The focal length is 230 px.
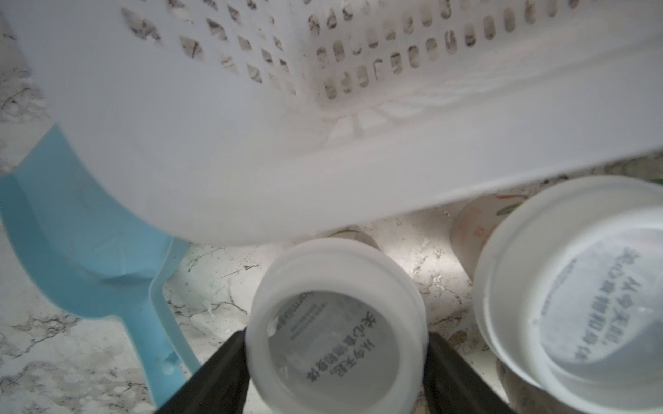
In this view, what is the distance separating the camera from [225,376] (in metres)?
0.072

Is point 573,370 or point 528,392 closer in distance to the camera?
point 573,370

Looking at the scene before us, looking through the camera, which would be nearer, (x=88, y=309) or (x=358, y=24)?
(x=358, y=24)

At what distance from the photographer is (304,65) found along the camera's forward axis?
13.1 centimetres

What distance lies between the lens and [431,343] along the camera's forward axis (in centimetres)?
8.4

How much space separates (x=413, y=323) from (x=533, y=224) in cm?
4.5

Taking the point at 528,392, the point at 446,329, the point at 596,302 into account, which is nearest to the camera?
the point at 596,302

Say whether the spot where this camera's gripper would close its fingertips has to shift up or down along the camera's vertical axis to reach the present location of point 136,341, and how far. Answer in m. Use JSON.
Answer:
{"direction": "down", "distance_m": 0.026}

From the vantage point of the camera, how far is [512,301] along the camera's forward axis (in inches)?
2.65

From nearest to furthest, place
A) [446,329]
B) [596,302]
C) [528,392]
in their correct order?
[596,302], [528,392], [446,329]

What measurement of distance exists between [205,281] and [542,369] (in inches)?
7.42

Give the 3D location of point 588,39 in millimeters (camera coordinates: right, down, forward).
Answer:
(122, -77, 111)

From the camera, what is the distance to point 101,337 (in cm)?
19.4

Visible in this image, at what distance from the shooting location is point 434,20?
12.0cm

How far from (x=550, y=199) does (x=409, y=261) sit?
8.8 cm

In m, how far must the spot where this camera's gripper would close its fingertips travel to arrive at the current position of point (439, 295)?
0.088

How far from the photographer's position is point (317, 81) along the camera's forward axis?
0.132 meters

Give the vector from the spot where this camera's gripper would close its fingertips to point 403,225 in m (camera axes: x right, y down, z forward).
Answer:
(0.043, -0.042, 0.051)

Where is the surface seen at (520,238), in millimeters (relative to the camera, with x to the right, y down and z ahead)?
(56, 8, 70)

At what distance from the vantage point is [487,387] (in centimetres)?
6.4

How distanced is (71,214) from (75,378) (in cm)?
14.6

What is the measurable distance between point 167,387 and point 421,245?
0.182 metres

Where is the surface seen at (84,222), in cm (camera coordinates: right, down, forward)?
(-18.5, 0.7, 17.1)

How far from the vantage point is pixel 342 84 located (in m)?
0.131

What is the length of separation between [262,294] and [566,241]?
88 mm

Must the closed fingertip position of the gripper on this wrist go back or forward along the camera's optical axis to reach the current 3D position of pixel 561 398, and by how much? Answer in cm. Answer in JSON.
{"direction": "back", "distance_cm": 2.5}

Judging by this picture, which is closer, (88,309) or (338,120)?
(338,120)
